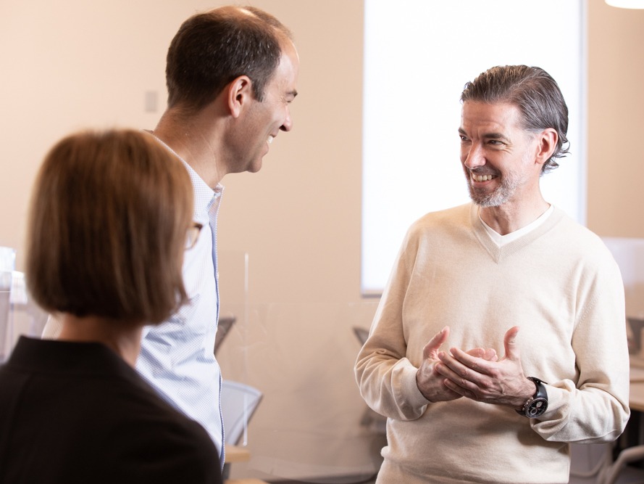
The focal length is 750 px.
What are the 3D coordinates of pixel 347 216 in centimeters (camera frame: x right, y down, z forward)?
(16, -16, 486)

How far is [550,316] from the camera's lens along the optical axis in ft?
5.56

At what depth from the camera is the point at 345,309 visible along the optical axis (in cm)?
340

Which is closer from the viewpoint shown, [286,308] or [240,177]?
[286,308]

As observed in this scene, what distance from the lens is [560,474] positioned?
1.71 m

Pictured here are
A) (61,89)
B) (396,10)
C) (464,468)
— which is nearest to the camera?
(464,468)

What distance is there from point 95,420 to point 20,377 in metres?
0.10

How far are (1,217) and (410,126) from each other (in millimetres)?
2625

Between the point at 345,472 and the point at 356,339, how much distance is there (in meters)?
0.59

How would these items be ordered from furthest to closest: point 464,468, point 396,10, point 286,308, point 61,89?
point 396,10 > point 61,89 > point 286,308 > point 464,468

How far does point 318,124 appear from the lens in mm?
4797

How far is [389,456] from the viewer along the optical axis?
178 cm

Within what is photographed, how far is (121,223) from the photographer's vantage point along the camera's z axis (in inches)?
29.2

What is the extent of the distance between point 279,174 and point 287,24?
37.1 inches

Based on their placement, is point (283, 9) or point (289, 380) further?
point (283, 9)

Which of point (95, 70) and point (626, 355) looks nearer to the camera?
point (626, 355)

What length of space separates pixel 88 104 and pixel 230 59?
10.4 ft

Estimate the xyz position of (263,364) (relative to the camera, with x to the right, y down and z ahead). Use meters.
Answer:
(-0.25, 0.52, 3.20)

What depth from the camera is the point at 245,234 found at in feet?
15.1

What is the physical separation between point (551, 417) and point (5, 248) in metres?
2.98

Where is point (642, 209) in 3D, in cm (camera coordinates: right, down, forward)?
(239, -24, 560)

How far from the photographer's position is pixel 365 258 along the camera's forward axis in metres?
4.90

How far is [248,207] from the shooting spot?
461cm
